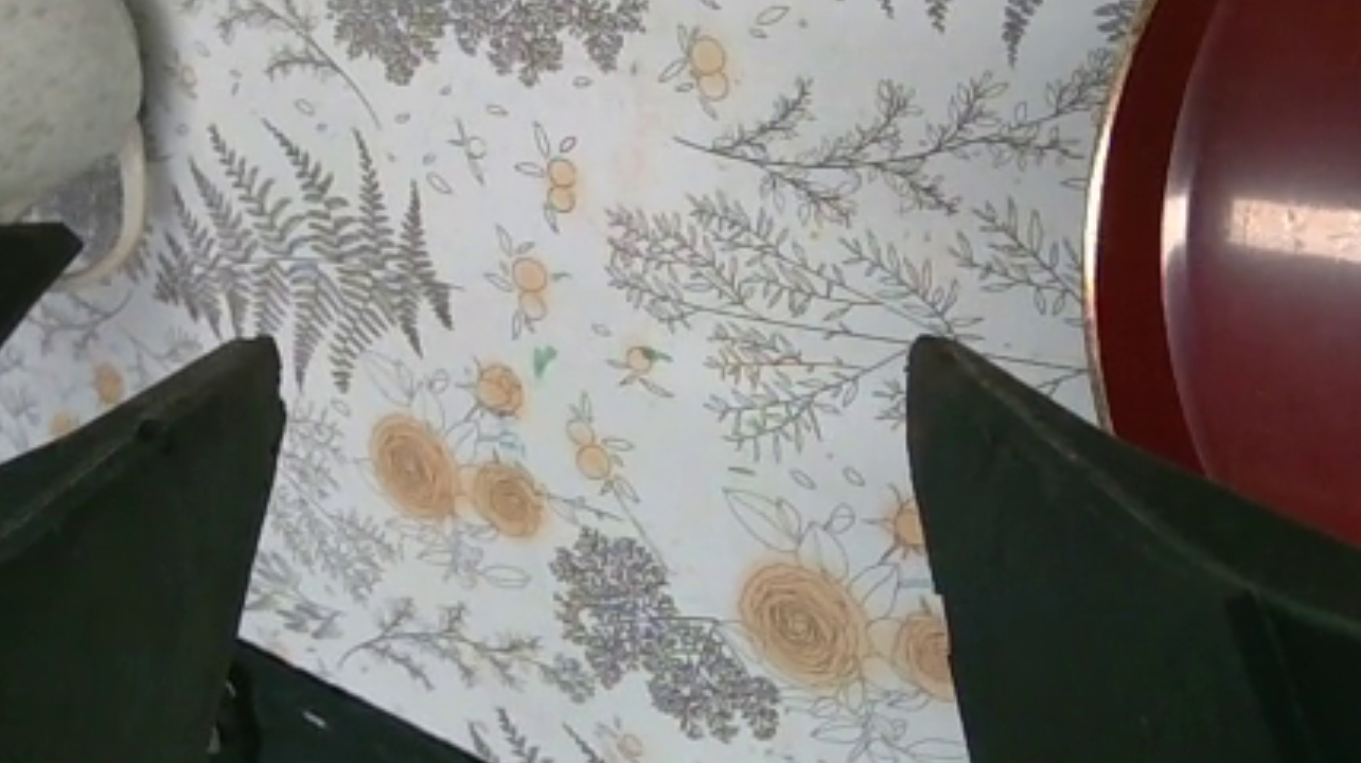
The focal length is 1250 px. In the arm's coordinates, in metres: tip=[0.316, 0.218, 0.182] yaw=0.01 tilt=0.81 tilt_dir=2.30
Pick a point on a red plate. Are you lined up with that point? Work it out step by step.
Red plate: pixel (1353, 205)
Where the gripper would land if lowered straight down: (1023, 107)
Offset right in the picture ≈ 0.067 m
Offset up in the picture ≈ -0.011 m
Picture right, in the arm's axes = (cos(yaw), sin(yaw)) = (cos(0.01), sin(0.01)) = (1.000, 0.010)
Picture up, in the arm's axes = (-sin(yaw), cos(yaw)) = (-0.010, 1.000)
Move = offset right * picture right + offset up * picture up = 0.067 * (1.000, 0.010) + (-0.011) * (-0.010, 1.000) = (0.067, -0.010) m
Target = tip + move = (0.316, 0.218) + (0.067, -0.010) = (0.383, 0.208) m
Distance to move = sqrt(0.067^2 + (-0.010)^2) = 0.068 m
Lined up (within 0.02 m)? 0.068 >= 0.02, so no
